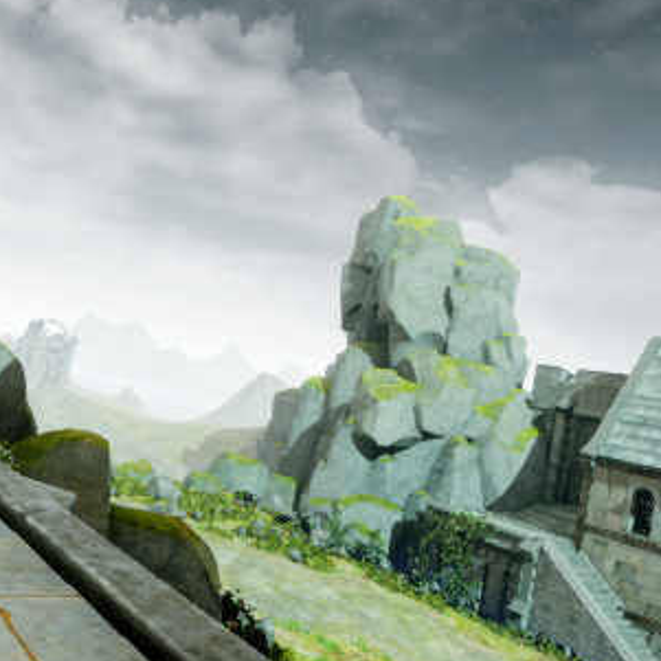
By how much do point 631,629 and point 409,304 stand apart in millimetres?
18687

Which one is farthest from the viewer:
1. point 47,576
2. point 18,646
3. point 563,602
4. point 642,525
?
point 642,525

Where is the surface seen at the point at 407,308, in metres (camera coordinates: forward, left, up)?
(41.95, -3.99, 1.29)

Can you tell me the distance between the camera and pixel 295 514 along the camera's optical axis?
35.6 meters

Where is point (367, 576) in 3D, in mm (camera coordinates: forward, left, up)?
(29435, -1197, -9815)

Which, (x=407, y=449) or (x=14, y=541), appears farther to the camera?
(x=407, y=449)

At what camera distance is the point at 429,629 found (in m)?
27.1

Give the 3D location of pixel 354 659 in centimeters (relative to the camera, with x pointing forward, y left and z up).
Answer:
(2093, -47, -934)

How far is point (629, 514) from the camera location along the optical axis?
3196 cm

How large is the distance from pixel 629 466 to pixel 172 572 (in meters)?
23.2

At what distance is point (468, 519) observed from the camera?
33.4 metres

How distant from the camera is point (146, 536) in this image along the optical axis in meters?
14.1

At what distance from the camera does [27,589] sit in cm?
540

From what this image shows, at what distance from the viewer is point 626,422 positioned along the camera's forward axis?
33.8m

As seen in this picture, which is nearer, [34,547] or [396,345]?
[34,547]

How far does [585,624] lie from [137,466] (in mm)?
21805

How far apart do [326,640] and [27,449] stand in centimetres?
1166

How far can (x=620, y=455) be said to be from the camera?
32431mm

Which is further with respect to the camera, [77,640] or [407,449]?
[407,449]

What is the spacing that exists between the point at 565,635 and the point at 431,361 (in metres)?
14.1

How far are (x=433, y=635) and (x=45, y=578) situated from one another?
23.6 m

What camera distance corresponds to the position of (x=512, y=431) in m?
39.1

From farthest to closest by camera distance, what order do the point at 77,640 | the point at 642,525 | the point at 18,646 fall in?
the point at 642,525 → the point at 77,640 → the point at 18,646
